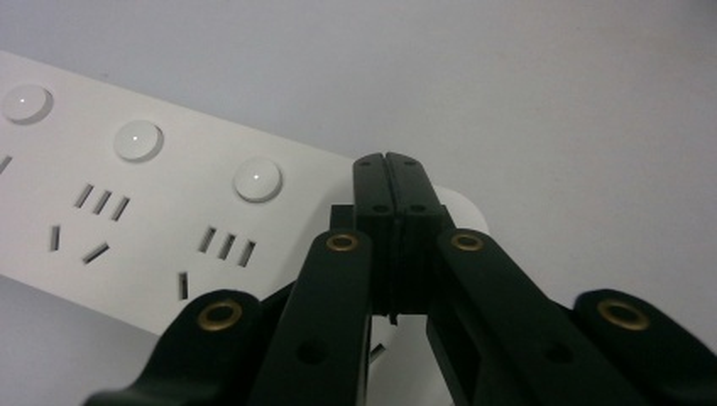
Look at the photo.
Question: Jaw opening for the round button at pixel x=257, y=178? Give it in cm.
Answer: 1.4 centimetres

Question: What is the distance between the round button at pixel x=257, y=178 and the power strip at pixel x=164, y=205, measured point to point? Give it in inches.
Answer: 1.2 inches

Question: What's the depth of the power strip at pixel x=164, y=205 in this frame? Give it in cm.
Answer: 11.2 centimetres

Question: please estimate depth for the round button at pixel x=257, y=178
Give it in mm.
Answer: 114 millimetres

